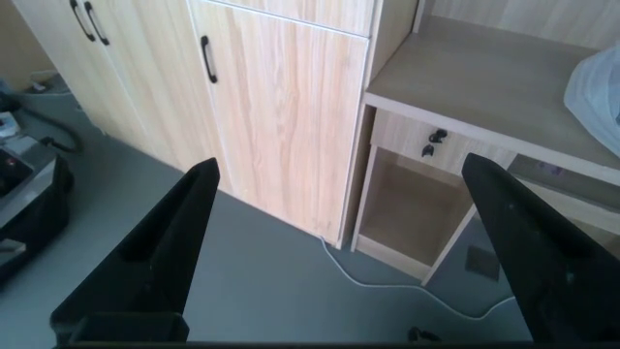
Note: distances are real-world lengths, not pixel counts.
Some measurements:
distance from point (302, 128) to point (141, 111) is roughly 62 centimeters
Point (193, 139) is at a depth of 102 centimeters.
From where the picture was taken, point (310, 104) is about 70 centimeters away.
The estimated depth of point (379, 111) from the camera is 64 centimeters.
